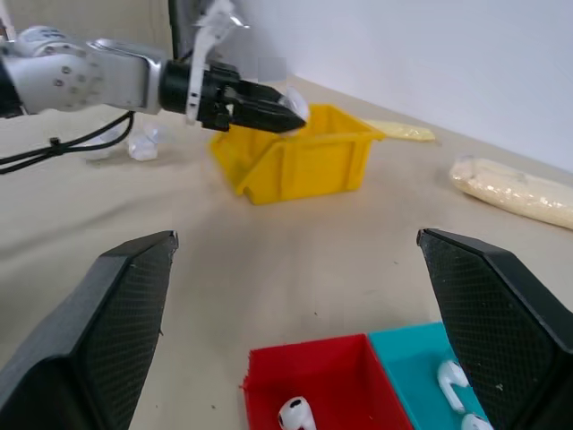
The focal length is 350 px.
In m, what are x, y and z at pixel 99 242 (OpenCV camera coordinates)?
(-0.171, 0.025, 0.328)

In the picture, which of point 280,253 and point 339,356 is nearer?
point 339,356

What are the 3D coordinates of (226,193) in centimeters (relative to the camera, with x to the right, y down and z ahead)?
(-6.6, -2.7, 42.4)

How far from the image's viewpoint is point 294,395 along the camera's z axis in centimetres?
21.9

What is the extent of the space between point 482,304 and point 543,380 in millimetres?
17

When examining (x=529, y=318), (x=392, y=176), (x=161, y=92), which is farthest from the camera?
(x=392, y=176)

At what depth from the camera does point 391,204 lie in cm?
43.4

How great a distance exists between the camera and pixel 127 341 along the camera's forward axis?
69mm

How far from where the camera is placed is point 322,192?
43.0 centimetres

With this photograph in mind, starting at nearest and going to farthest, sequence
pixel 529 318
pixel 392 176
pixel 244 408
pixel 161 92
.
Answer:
pixel 529 318 → pixel 244 408 → pixel 161 92 → pixel 392 176

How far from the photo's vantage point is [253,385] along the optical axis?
0.713 ft

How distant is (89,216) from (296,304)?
0.23 metres

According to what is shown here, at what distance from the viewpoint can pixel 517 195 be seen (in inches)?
16.92

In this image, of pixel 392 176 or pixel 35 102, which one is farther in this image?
pixel 392 176

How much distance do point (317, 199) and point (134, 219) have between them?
209 millimetres

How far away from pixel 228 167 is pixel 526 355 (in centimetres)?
38.4

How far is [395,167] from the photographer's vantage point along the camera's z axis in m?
0.53

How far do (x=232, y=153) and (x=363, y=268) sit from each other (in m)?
0.21

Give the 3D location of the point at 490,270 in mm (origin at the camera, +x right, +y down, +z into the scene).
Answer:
(41, 11, 70)

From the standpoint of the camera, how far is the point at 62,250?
0.32m

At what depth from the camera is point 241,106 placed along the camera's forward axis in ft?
1.07

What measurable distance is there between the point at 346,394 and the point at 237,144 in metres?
0.31

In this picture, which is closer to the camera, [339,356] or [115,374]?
[115,374]
